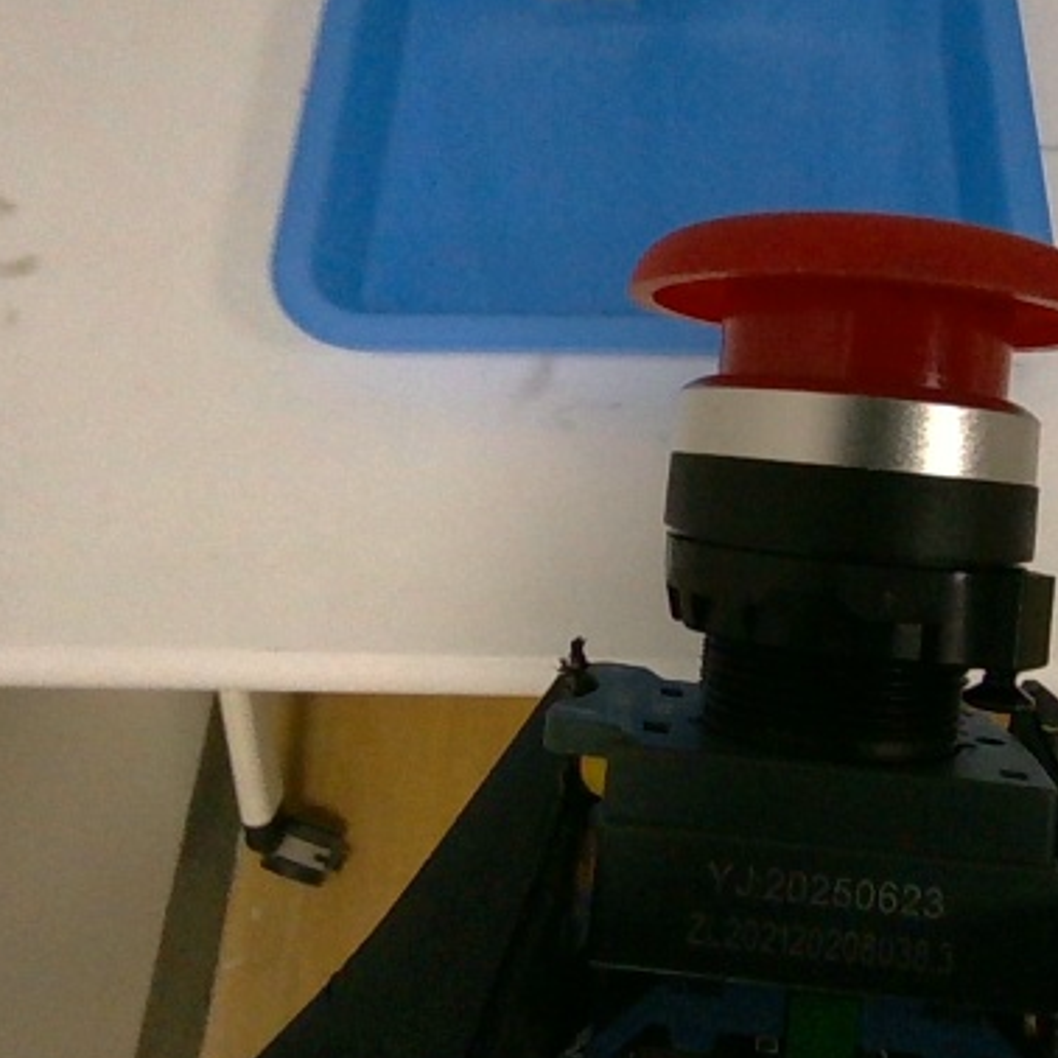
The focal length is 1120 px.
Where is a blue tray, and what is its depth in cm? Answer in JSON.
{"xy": [661, 174], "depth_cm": 42.1}
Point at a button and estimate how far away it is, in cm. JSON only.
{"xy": [871, 426], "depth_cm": 7.7}
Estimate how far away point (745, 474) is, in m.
0.080
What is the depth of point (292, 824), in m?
1.064
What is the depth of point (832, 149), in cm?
42.5
